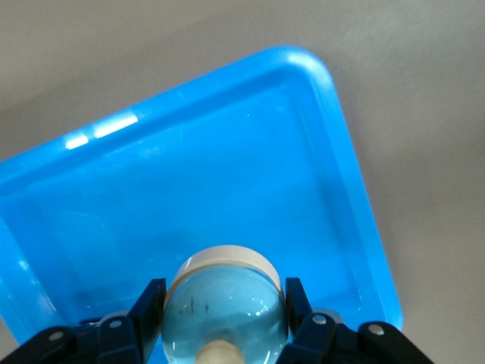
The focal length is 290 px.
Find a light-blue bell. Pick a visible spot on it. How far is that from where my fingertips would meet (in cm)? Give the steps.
Where the fingertips would meet: at (224, 290), depth ≈ 16.4 cm
Light-blue bell: at (224, 311), depth ≈ 12.0 cm
Ahead = object depth − fingertip depth = 12.0 − 16.4 = -4.4 cm
Right of the fingertips ≈ 0.3 cm
Down from the fingertips ≈ -0.7 cm
Straight-line distance = √(ahead² + right² + down²) = √((-4.4)² + 0.3² + (-0.7)²) = 4.5 cm
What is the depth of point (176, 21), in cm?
22.3
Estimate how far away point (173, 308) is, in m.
0.127
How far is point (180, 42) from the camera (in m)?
0.227
